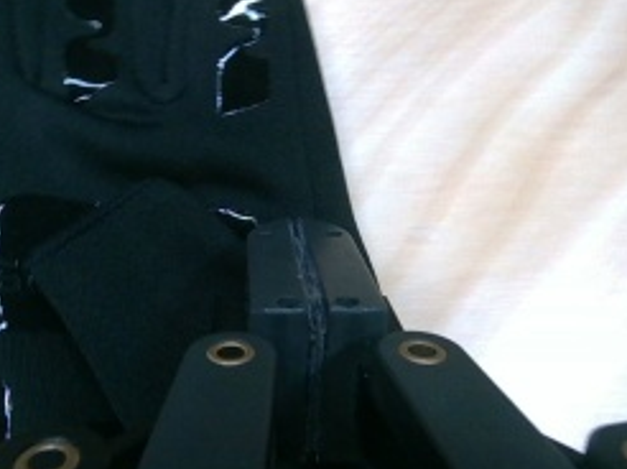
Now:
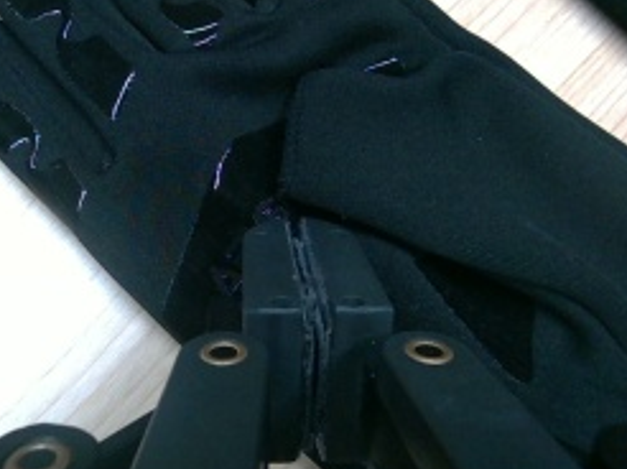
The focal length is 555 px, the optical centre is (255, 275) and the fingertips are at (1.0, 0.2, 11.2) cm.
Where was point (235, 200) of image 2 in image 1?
[608, 464]
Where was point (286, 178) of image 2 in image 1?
[624, 448]
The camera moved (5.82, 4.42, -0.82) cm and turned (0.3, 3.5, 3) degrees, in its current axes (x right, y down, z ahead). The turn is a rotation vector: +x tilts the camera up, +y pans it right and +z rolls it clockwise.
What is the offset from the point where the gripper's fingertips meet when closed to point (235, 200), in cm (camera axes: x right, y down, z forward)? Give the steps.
Same point in image 1: (608, 464)
Lens distortion: small
Without the rotation = (608, 464) rotated by (-0.3, -3.5, -3) degrees = (572, 443)
Disparity in x = 572 - 235 = 337 px
Pixels from centre = 572 - 255 = 317 px
Depth = (focal length · move right - pixels from centre · move ahead) / disparity = (555 · 5.82 - 317 · (-0.82)) / 337 = (3230.1 - (-259.94)) / 337 = 3490.04 / 337 = 10.4 cm
Right of the camera = (x - centre x) · depth / focal length = (235 - 255) · 10.4 / 555 = -0.4 cm
Down from the camera = (y - centre y) · depth / focal length = (200 - 275) · 10.4 / 555 = -1.4 cm
From the fingertips = (right, down, depth) - fingertips = (-0.4, -1.4, 10.4) - (1.0, 0.2, 11.2) = (-1.4, -1.6, -0.8) cm
Would closing now pinch that exact spot? maybe
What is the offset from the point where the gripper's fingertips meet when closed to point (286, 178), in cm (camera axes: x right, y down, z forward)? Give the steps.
Same point in image 1: (624, 448)
Lens distortion: small
Without the rotation = (624, 448) rotated by (-0.3, -3.5, -3) degrees = (586, 427)
Disparity in x = 586 - 286 = 300 px
Pixels from centre = 586 - 255 = 331 px
Depth = (focal length · move right - pixels from centre · move ahead) / disparity = (555 · 5.82 - 331 · (-0.82)) / 300 = (3230.1 - (-271.42)) / 300 = 3501.52 / 300 = 11.7 cm
Right of the camera = (x - centre x) · depth / focal length = (286 - 255) · 11.7 / 555 = 0.7 cm
Down from the camera = (y - centre y) · depth / focal length = (178 - 275) · 11.7 / 555 = -2.0 cm
From the fingertips = (right, down, depth) - fingertips = (0.7, -2.0, 11.7) - (1.0, 0.2, 11.2) = (-0.3, -2.2, 0.5) cm
Would closing now pinch that exact spot? no
